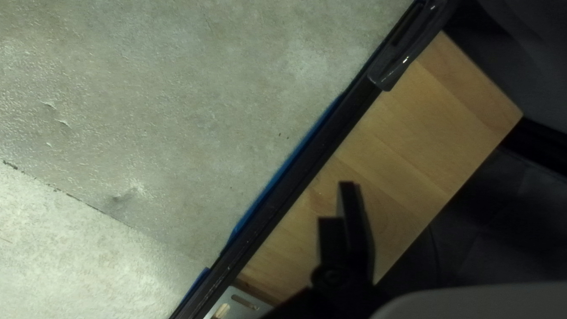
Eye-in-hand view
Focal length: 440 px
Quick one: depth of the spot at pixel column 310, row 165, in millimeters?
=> 371 millimeters
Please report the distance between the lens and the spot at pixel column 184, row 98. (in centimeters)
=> 35.2 centimeters
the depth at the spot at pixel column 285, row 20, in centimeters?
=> 34.6 centimeters
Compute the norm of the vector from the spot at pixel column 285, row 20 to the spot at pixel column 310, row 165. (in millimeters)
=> 117 millimeters
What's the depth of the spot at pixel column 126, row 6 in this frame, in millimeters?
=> 325 millimeters
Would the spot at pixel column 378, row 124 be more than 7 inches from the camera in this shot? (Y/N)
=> Y
